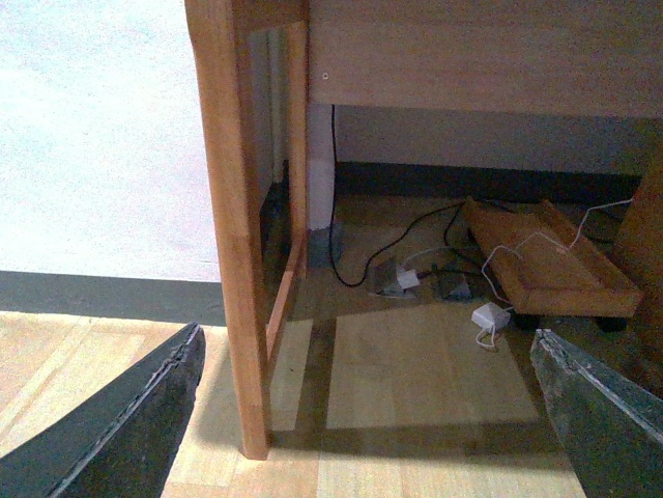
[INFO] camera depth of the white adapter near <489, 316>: 90 cm.
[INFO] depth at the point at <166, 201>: 69 cm.
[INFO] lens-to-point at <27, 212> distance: 71 cm.
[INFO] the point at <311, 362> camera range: 80 cm.
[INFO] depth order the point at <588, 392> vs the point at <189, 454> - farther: The point at <189, 454>.
